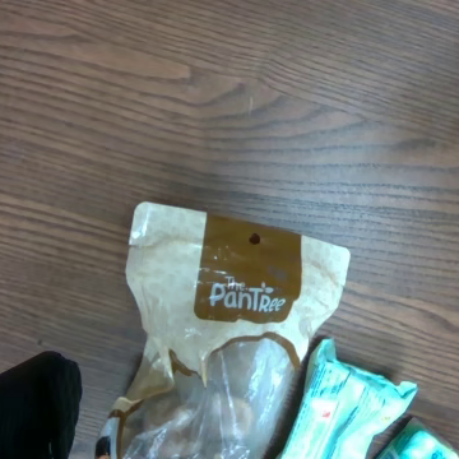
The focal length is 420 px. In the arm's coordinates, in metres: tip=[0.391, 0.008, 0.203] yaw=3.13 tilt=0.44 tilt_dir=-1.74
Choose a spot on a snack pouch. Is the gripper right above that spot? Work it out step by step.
Snack pouch: pixel (236, 282)
Where the gripper would land: (249, 281)
Gap right in the picture ≈ -0.008 m
Gap up in the picture ≈ -0.001 m
Picture right, in the arm's axes = (cos(yaw), sin(yaw)) = (cos(3.13), sin(3.13)) = (-1.000, 0.012)
Picture up, in the arm's axes = (-sin(yaw), cos(yaw)) = (-0.012, -1.000)
Move = gap right · picture right + gap up · picture up = -0.008 · (-1.000, 0.012) + (-0.001) · (-0.012, -1.000) = (0.008, 0.001) m
New position = tip + move = (0.391, 0.008) + (0.008, 0.001) = (0.399, 0.009) m
Distance to move = √(0.008² + 0.001²) = 0.008 m
Lined up (within 0.02 m)? 0.008 < 0.02, so yes
